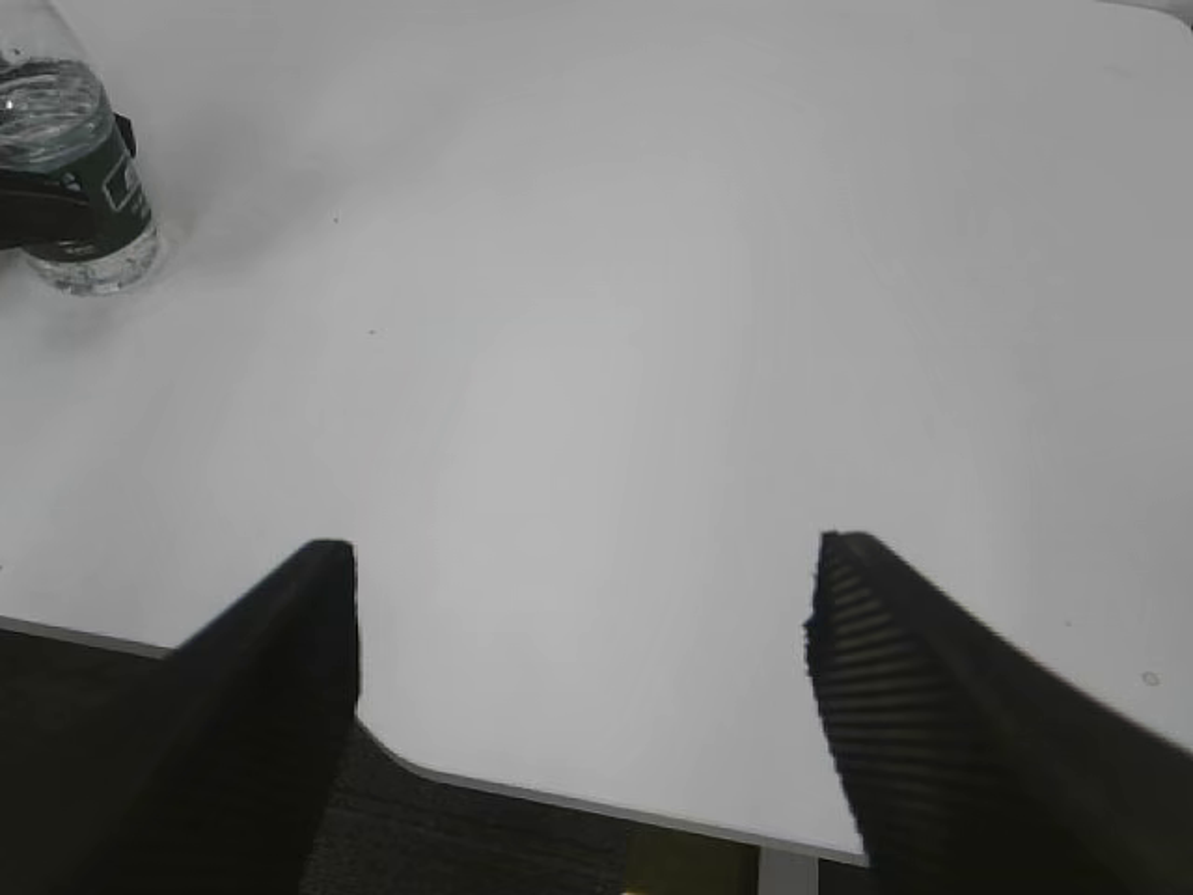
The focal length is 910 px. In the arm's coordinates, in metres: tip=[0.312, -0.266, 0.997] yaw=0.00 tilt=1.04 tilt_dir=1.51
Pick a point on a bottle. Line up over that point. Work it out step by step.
Bottle: pixel (60, 135)
Where the gripper would land: (509, 883)
Error right in the picture ≈ -0.198 m
Error up in the picture ≈ 0.268 m
Picture right, in the arm's axes = (cos(yaw), sin(yaw)) = (cos(0.00), sin(0.00)) = (1.000, 0.000)
Picture up, in the arm's axes = (-sin(yaw), cos(yaw)) = (0.000, 1.000)
Move = error right × picture right + error up × picture up = -0.198 × (1.000, 0.000) + 0.268 × (0.000, 1.000) = (-0.198, 0.268) m
Target = tip + move = (0.312, -0.266) + (-0.198, 0.268) = (0.114, 0.002) m
Length of the move = √((-0.198)² + 0.268²) = 0.333 m
Lined up before moving (within 0.02 m)? 0.333 ≥ 0.02, so no
